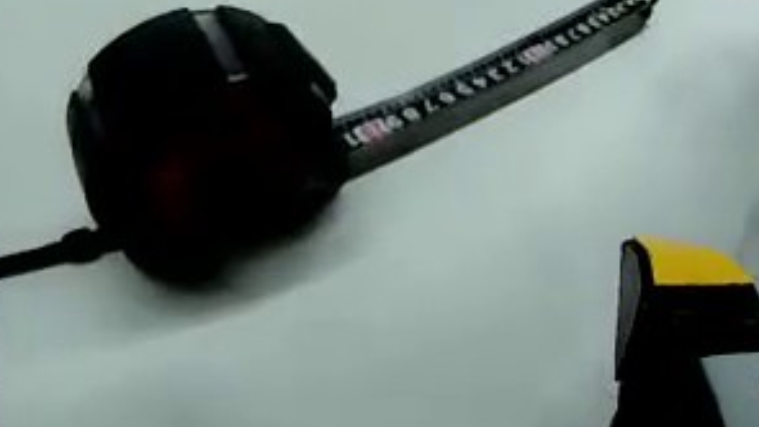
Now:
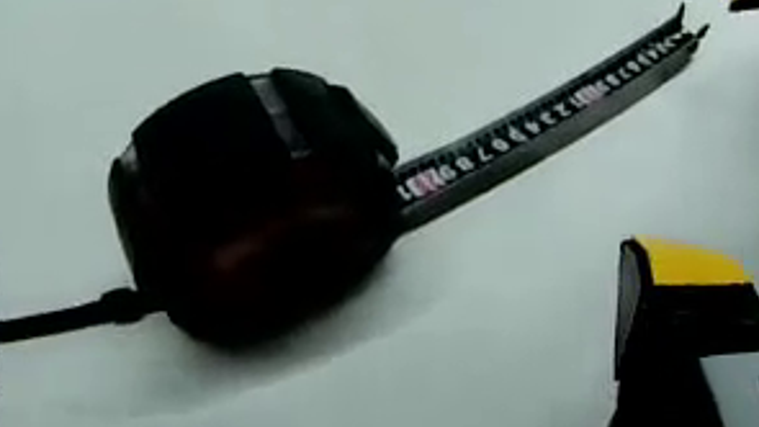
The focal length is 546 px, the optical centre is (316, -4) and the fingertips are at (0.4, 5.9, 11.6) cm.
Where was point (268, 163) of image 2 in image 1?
[212, 95]
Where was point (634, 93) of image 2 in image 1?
[584, 54]
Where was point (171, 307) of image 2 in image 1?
[128, 246]
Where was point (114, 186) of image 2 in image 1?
[72, 119]
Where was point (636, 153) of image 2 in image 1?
[590, 110]
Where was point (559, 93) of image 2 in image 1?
[507, 51]
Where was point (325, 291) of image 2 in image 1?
[275, 229]
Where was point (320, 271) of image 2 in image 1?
[267, 209]
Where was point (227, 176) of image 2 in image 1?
[171, 98]
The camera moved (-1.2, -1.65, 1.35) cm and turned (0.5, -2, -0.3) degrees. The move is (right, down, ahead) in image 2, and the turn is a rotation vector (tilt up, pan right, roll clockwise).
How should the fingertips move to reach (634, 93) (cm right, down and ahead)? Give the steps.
Match in image 1: (584, 54)
Lens distortion: too large to triangulate
Depth by eye: about 25.2 cm
Right of the camera: about 16.9 cm
Down from the camera: about 5.2 cm
From the fingertips = (right, down, depth) - fingertips = (16.9, 5.2, 25.2) - (0.4, 5.9, 11.6) = (16.5, -0.7, 13.6) cm
Is that point where the fingertips would close? no
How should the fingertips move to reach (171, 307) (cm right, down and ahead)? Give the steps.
Match in image 1: (128, 246)
Lens distortion: too large to triangulate
Depth by eye: about 13.8 cm
Right of the camera: about -4.3 cm
Down from the camera: about 9.2 cm
From the fingertips = (right, down, depth) - fingertips = (-4.3, 9.2, 13.8) - (0.4, 5.9, 11.6) = (-4.7, 3.3, 2.2) cm
Is that point where the fingertips would close? no
